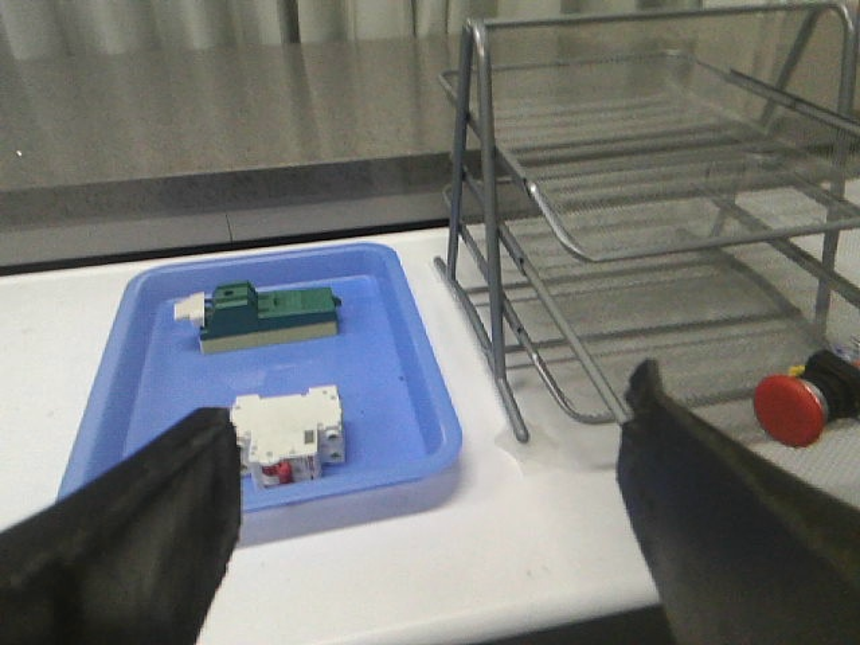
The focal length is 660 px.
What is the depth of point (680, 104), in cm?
64.4
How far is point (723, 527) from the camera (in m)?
0.083
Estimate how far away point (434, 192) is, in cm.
75.6
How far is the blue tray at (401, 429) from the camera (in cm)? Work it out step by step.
Physical size ≈ 25.9 cm
Edge pixels: (88, 402), (434, 359)
Size in pixels = √((434 − 88)² + (402 − 359)²) = 349 px
Distance = focal length × physical size ÷ size in pixels = 660 × 25.9 ÷ 349 = 49.0 cm
